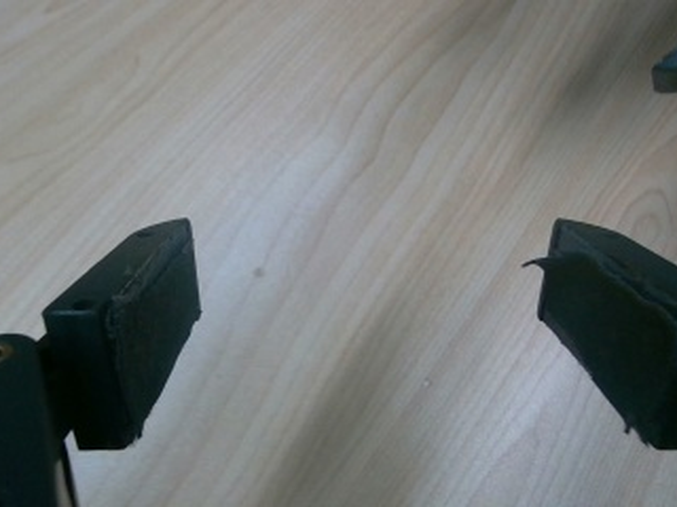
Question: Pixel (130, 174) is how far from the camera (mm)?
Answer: 194

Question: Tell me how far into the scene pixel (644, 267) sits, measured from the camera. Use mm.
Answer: 80

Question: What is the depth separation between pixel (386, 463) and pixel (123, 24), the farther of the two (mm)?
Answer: 81

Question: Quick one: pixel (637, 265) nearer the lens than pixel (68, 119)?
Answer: Yes

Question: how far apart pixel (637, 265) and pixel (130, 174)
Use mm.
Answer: 185

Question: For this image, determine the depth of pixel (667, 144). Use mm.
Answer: 210

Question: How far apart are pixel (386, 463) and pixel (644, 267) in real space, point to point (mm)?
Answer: 105

